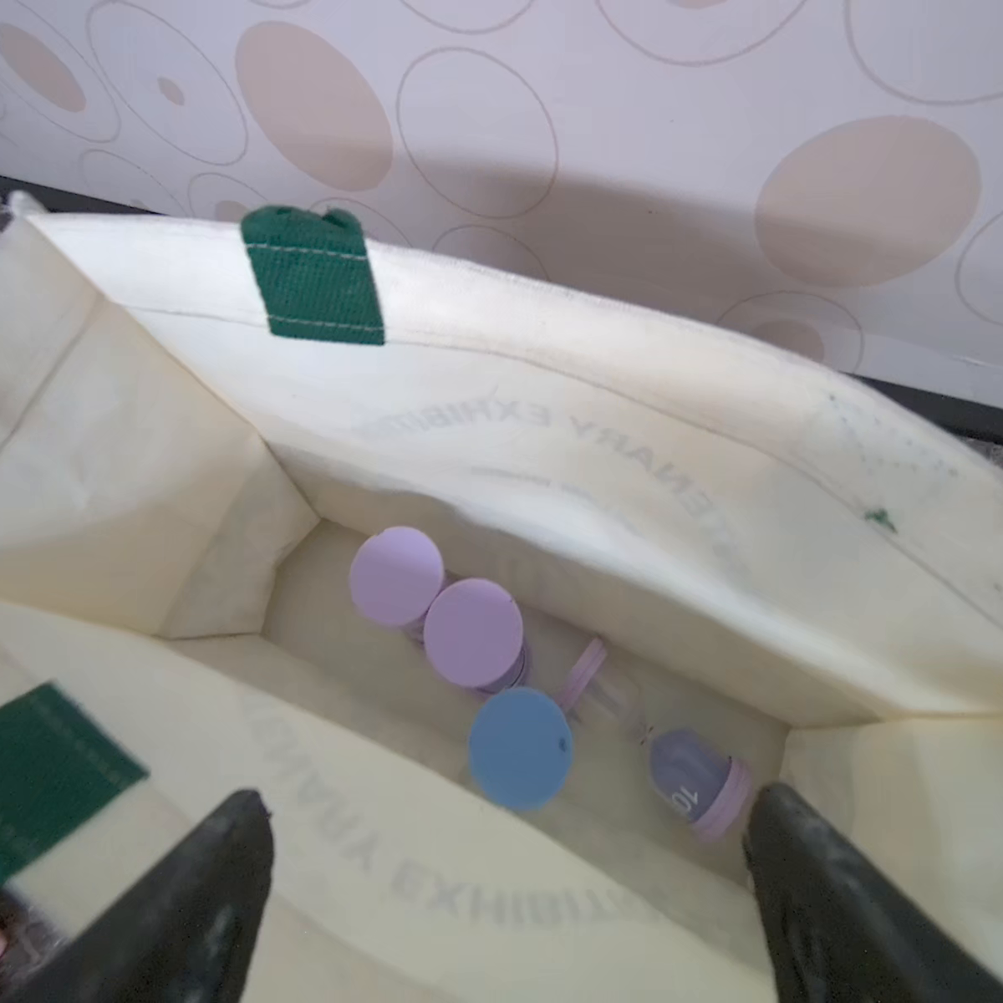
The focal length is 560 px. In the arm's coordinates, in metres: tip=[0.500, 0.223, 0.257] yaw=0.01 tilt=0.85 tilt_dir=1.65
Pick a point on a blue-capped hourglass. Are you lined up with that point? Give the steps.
Blue-capped hourglass: at (521, 759)
Spot straight below the gripper: (539, 776)
Gap right in the image ≈ -0.007 m
Gap up in the image ≈ 0.006 m
Image right, in the arm's axes = (cos(yaw), sin(yaw)) = (cos(0.01), sin(0.01)) = (1.000, 0.010)
Image up, in the arm's axes = (-sin(yaw), cos(yaw)) = (-0.010, 1.000)
Move = gap right * image right + gap up * image up = -0.007 * (1.000, 0.010) + 0.006 * (-0.010, 1.000) = (-0.007, 0.006) m
Goal = tip + move = (0.500, 0.223) + (-0.007, 0.006) = (0.493, 0.229) m
Distance to move = sqrt((-0.007)^2 + 0.006^2) = 0.009 m
Lined up (within 0.02 m)? 0.009 < 0.02, so yes
